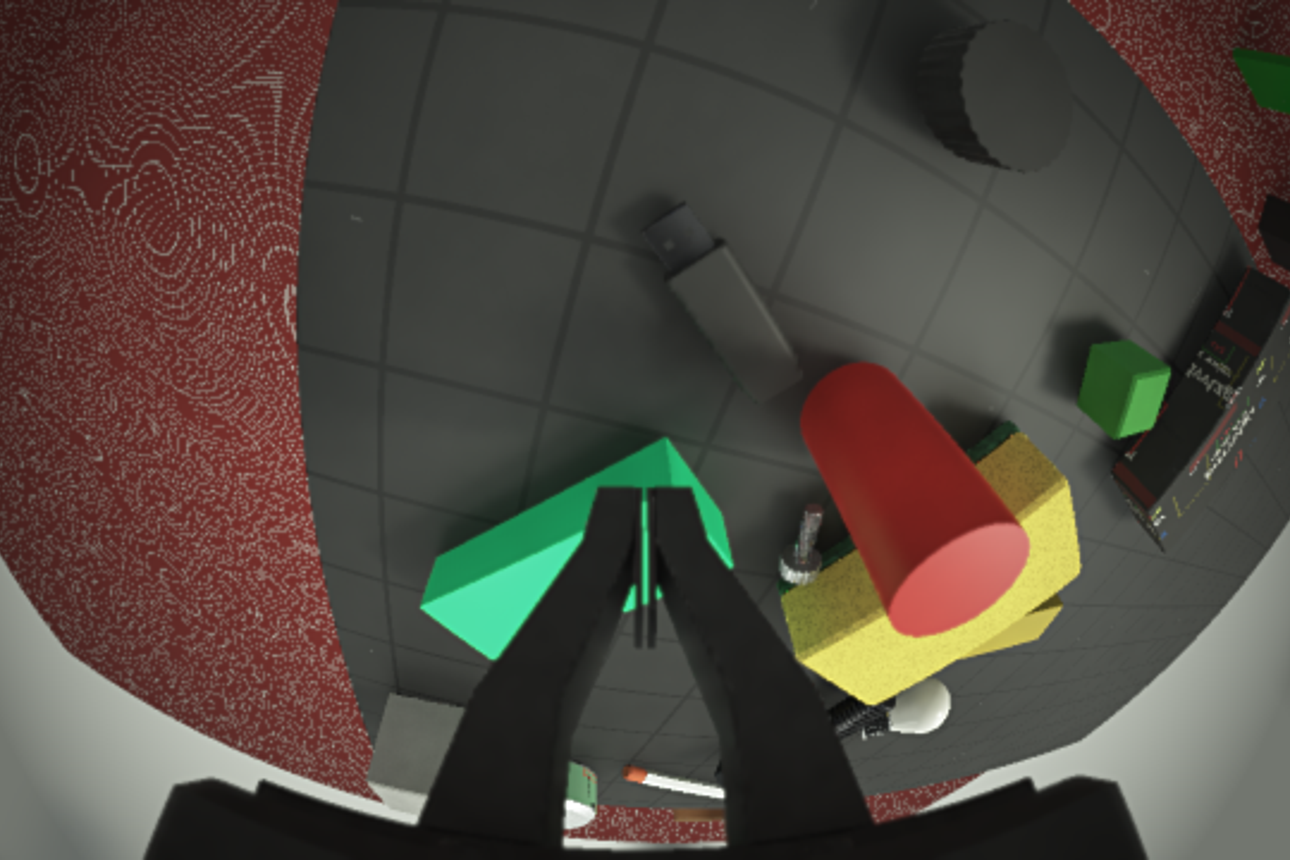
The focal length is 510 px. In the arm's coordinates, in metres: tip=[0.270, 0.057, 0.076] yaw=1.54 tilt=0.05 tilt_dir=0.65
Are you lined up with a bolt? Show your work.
Bolt: pixel (801, 557)
Going straight down, the gripper lands at: (640, 432)
Gap right in the picture: about 0.051 m
Gap up in the picture: about -0.044 m
Picture right, in the arm's axes = (cos(yaw), sin(yaw)) = (cos(1.54), sin(1.54)) = (0.031, 1.000)
Picture up, in the arm's axes = (-sin(yaw), cos(yaw)) = (-1.000, 0.031)
Move = gap right * picture right + gap up * picture up = 0.051 * (0.031, 1.000) + (-0.044) * (-1.000, 0.031) = (0.046, 0.050) m
Target = tip + move = (0.270, 0.057) + (0.046, 0.050) = (0.316, 0.107) m
Distance to move = sqrt(0.046^2 + 0.050^2) = 0.068 m
Lined up (within 0.02 m)? 0.068 >= 0.02, so no
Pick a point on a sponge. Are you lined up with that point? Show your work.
Sponge: pixel (854, 615)
Going straight down, the gripper lands at: (640, 432)
Gap right in the picture: about 0.066 m
Gap up in the picture: about -0.051 m
Picture right, in the arm's axes = (cos(yaw), sin(yaw)) = (cos(1.54), sin(1.54)) = (0.031, 1.000)
Picture up, in the arm's axes = (-sin(yaw), cos(yaw)) = (-1.000, 0.031)
Move = gap right * picture right + gap up * picture up = 0.066 * (0.031, 1.000) + (-0.051) * (-1.000, 0.031) = (0.053, 0.064) m
Target = tip + move = (0.270, 0.057) + (0.053, 0.064) = (0.323, 0.121) m
Distance to move = sqrt(0.053^2 + 0.064^2) = 0.083 m
Lined up (within 0.02 m)? 0.083 >= 0.02, so no
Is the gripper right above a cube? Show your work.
Cube: pixel (1121, 388)
Going straight down, the gripper lands at: (640, 432)
Gap right in the picture: about 0.157 m
Gap up in the picture: about 0.025 m
Picture right, in the arm's axes = (cos(yaw), sin(yaw)) = (cos(1.54), sin(1.54)) = (0.031, 1.000)
Picture up, in the arm's axes = (-sin(yaw), cos(yaw)) = (-1.000, 0.031)
Move = gap right * picture right + gap up * picture up = 0.157 * (0.031, 1.000) + 0.025 * (-1.000, 0.031) = (-0.020, 0.158) m
Target = tip + move = (0.270, 0.057) + (-0.020, 0.158) = (0.250, 0.215) m
Distance to move = sqrt((-0.020)^2 + 0.158^2) = 0.159 m
Lined up (within 0.02 m)? 0.159 >= 0.02, so no
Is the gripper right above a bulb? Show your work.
Bulb: pixel (913, 710)
Going straight down, the gripper lands at: (640, 432)
Gap right in the picture: about 0.141 m
Gap up in the picture: about -0.164 m
Picture right, in the arm's axes = (cos(yaw), sin(yaw)) = (cos(1.54), sin(1.54)) = (0.031, 1.000)
Picture up, in the arm's axes = (-sin(yaw), cos(yaw)) = (-1.000, 0.031)
Move = gap right * picture right + gap up * picture up = 0.141 * (0.031, 1.000) + (-0.164) * (-1.000, 0.031) = (0.168, 0.136) m
Target = tip + move = (0.270, 0.057) + (0.168, 0.136) = (0.438, 0.193) m
Distance to move = sqrt(0.168^2 + 0.136^2) = 0.216 m
Lined up (within 0.02 m)? 0.216 >= 0.02, so no
